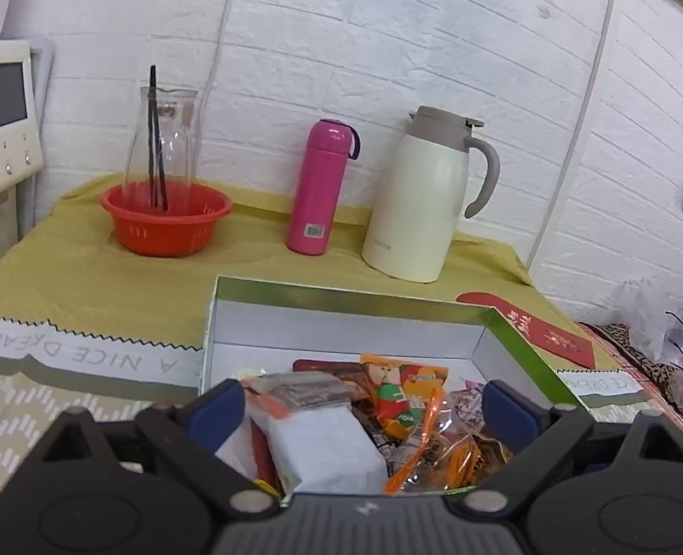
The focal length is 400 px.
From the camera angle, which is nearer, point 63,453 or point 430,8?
point 63,453

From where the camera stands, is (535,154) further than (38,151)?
Yes

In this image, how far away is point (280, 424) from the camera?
22.7 centimetres

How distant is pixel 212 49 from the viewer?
50.8 cm

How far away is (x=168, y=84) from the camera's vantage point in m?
0.52

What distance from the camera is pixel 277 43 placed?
1.713ft

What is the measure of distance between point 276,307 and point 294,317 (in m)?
0.02

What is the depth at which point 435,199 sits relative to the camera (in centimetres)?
55.2

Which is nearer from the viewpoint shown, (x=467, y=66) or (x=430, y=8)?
(x=430, y=8)

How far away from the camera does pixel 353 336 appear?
1.209ft

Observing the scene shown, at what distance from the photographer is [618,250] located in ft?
2.64

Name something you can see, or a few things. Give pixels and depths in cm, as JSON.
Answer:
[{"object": "yellow-clothed bench", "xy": [90, 273], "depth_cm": 39.1}, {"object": "white wrapped snack packet", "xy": [320, 446], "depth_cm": 21.7}, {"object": "red plastic basin", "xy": [166, 219], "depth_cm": 42.7}, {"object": "cream jug", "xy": [422, 198], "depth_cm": 55.3}, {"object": "pink flask", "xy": [317, 187], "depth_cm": 55.9}]

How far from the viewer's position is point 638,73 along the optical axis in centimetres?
60.8

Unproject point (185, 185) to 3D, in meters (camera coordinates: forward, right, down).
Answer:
(0.500, -0.210, -0.123)

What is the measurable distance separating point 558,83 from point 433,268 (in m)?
0.44

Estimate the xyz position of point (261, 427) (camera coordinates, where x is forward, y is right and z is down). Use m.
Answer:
(0.241, -0.053, 0.096)

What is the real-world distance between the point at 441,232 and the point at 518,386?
292 millimetres

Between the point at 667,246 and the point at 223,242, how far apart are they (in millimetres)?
1102
